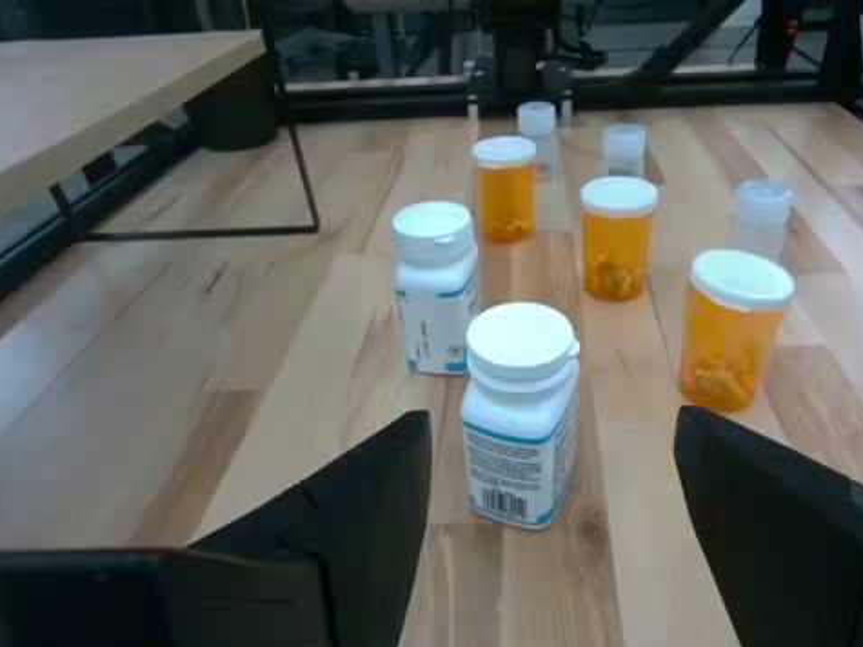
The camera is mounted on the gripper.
[INFO] longest side of the white bottle at (518, 409): 9.1 centimeters
[INFO] true width of the white bottle at (518, 409): 4.4 centimeters
[INFO] the white bottle at (518, 409) z-depth: 21.0 centimeters
